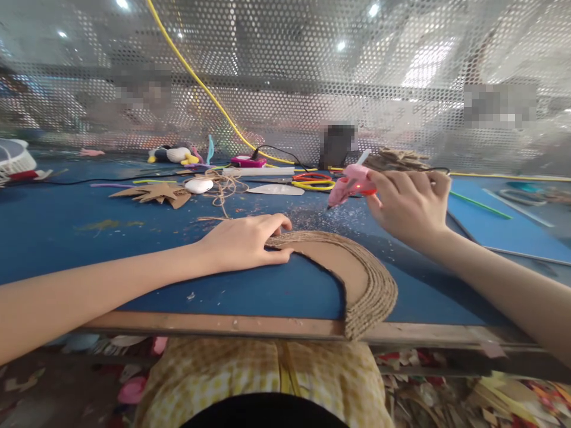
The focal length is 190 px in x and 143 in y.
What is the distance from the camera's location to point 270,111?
518 millimetres

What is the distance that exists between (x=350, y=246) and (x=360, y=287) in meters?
0.081

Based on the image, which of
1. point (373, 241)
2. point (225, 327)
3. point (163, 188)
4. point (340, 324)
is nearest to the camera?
point (225, 327)

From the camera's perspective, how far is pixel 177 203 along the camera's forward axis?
0.347 metres

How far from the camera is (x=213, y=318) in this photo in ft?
0.616

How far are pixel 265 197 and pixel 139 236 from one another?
247 millimetres

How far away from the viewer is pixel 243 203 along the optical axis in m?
0.383

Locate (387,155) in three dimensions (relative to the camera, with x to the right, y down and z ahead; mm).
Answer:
(253, -196, 498)

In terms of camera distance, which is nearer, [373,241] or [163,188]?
[373,241]

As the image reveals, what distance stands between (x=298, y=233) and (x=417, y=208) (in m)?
0.164

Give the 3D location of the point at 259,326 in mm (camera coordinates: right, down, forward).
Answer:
(-27, 151, 189)

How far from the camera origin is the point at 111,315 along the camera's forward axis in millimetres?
179

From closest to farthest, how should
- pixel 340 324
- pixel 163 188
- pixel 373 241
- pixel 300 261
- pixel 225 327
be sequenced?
pixel 225 327
pixel 340 324
pixel 300 261
pixel 373 241
pixel 163 188

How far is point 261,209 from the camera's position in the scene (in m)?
0.369

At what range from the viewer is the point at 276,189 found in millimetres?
441

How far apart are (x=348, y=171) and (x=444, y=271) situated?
0.223 meters

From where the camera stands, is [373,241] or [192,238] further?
[373,241]

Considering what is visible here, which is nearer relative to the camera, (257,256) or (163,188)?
(257,256)

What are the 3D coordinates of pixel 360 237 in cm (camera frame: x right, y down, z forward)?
(12.4, 5.1, 32.8)

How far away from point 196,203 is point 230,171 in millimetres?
168

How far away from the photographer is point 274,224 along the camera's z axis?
239 millimetres

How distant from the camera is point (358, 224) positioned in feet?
1.184

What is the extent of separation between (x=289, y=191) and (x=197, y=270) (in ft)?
1.006
